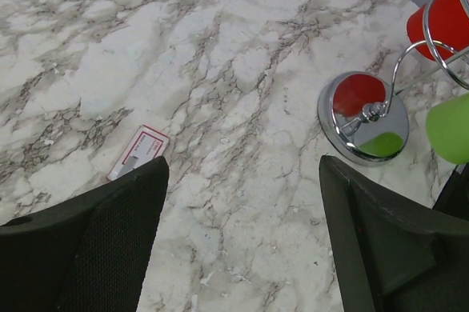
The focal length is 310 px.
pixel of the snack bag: snack bag not visible
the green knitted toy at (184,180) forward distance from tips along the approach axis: not in frame
small red-and-white card pixel: (140,155)
